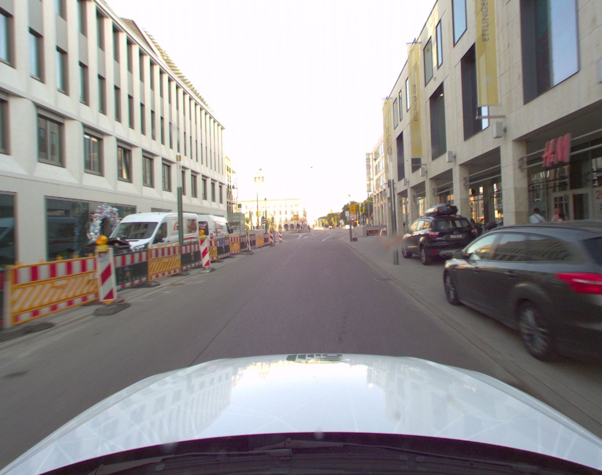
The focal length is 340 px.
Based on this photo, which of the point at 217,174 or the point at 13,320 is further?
the point at 217,174

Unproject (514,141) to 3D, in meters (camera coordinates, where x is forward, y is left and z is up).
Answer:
(12.17, -7.76, 3.45)

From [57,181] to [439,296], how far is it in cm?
1513

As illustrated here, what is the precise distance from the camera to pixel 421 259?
12356 mm

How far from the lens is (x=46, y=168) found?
1394cm

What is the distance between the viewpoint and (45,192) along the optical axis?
13.7 m

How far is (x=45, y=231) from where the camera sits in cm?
1366

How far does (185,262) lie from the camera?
12.4 m

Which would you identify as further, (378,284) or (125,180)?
(125,180)

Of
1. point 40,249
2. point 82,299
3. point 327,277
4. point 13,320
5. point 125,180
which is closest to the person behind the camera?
point 13,320

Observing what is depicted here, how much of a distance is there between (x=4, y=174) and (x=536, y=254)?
50.3 feet

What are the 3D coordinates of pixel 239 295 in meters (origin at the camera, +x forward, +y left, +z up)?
(7.98, 1.41, -1.31)

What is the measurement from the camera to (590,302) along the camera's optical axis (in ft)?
10.1

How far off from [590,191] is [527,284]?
12.6m

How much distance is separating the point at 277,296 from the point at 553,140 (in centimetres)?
1171

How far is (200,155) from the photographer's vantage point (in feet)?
101

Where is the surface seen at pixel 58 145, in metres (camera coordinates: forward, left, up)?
(15.01, 10.51, 3.96)

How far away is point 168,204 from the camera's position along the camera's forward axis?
953 inches

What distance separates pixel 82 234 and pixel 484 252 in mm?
16943

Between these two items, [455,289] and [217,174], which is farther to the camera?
[217,174]

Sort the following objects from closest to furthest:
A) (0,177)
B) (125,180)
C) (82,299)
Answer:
(82,299)
(0,177)
(125,180)

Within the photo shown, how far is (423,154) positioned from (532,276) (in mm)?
20804

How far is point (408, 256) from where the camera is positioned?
47.7ft
